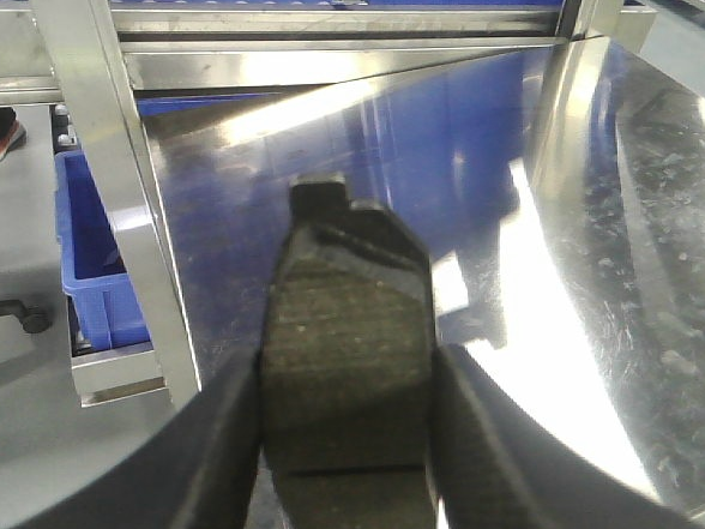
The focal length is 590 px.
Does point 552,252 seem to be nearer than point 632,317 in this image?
No

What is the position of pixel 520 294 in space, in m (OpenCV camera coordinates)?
(0.127, 0.023, 0.451)

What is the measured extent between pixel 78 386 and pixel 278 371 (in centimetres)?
108.6

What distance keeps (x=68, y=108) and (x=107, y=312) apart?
54.6cm

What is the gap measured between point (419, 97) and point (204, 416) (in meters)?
0.624

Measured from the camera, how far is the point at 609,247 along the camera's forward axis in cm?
49.4

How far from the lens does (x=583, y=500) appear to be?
6.7 cm

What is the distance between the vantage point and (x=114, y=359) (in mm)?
1056

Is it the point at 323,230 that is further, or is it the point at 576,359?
the point at 576,359

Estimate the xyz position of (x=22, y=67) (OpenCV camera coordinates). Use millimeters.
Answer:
(-325, -194, 578)

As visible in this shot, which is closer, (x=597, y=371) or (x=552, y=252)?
(x=597, y=371)

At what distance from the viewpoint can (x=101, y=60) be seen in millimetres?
554

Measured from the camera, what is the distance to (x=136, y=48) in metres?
0.580

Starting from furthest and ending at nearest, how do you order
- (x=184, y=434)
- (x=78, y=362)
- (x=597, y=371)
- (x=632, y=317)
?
(x=78, y=362) > (x=632, y=317) > (x=597, y=371) > (x=184, y=434)

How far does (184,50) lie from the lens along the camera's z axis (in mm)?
604

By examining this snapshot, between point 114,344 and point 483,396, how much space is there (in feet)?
3.571

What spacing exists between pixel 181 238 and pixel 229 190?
2.85 inches

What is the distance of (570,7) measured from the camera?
762mm

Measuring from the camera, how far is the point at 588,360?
1.342ft

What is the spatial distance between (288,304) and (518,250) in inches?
16.22

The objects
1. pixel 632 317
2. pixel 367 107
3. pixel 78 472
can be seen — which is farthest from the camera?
pixel 78 472

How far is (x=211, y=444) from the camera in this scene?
8.2cm

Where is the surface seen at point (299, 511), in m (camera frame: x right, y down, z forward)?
(-0.011, 0.049, 0.120)
